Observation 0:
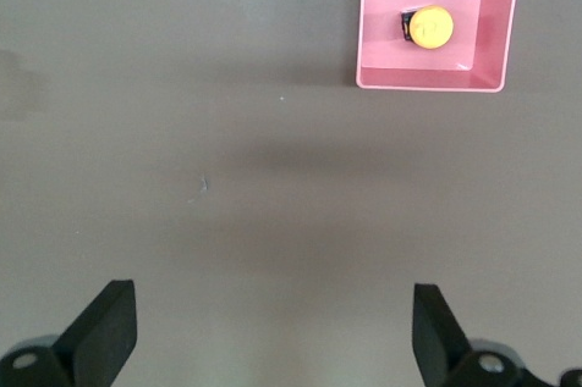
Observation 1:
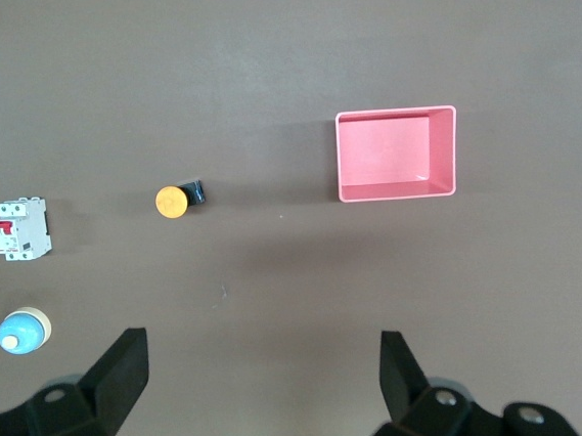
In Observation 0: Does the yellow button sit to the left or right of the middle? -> right
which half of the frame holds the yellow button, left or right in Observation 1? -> left
